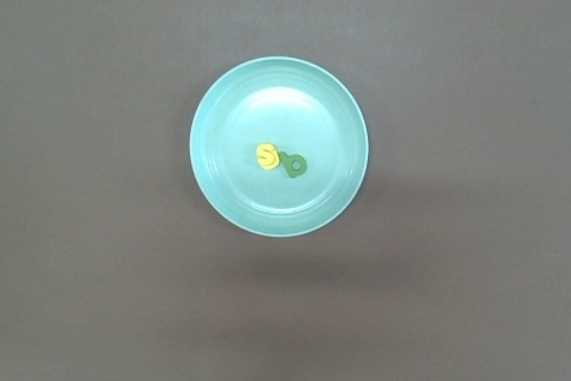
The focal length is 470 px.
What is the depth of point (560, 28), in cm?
49.8
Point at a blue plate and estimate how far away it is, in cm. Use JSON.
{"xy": [279, 142], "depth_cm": 53.5}
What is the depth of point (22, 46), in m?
0.514
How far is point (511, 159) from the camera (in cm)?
53.8
